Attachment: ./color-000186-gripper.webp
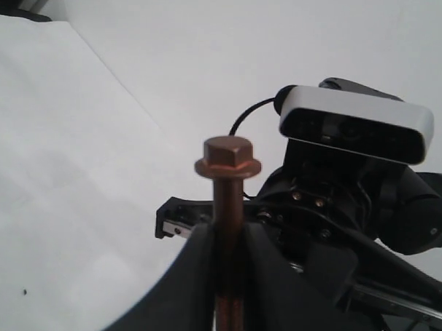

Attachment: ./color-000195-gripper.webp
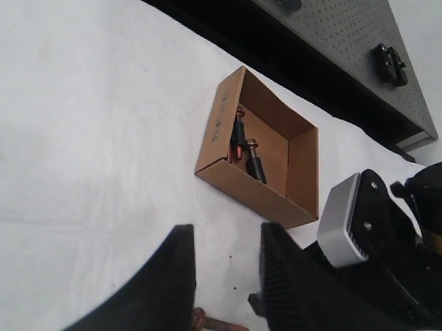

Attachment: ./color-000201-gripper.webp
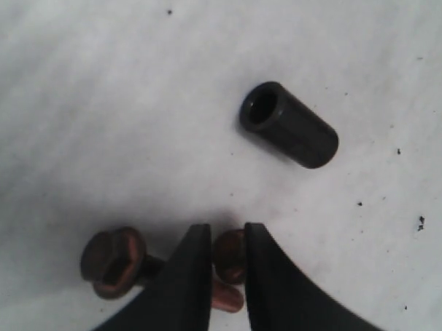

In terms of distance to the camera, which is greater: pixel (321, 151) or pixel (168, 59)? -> Pixel (321, 151).
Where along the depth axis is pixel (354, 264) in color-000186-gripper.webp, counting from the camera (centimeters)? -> 17.3 centimetres.
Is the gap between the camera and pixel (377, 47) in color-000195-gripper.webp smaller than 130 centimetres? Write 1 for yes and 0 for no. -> 1
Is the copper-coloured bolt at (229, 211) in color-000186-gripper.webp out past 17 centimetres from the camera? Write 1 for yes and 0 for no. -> 0
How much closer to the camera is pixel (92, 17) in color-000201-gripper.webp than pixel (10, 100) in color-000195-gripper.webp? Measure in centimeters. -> 20.4 centimetres.
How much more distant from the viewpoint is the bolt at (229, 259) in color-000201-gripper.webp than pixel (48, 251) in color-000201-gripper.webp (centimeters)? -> 2.3 centimetres.
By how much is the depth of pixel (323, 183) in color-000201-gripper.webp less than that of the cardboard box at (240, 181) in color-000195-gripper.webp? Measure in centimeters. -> 22.4 centimetres.
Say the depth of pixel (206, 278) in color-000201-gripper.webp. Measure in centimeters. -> 10.2 centimetres.
